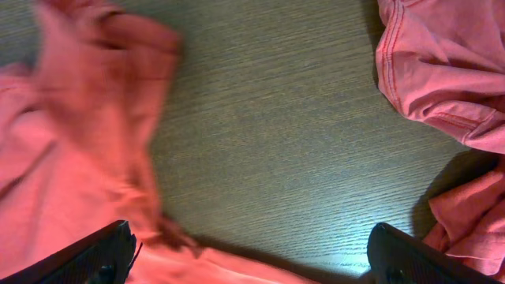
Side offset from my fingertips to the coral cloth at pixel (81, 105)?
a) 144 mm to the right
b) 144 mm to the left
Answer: b
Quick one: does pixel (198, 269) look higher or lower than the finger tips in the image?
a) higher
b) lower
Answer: b
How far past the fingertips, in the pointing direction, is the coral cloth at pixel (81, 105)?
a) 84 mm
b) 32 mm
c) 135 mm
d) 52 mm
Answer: c
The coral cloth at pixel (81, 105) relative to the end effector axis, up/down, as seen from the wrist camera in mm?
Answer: 9 mm up
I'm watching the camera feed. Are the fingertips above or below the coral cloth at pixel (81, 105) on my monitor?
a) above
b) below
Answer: b
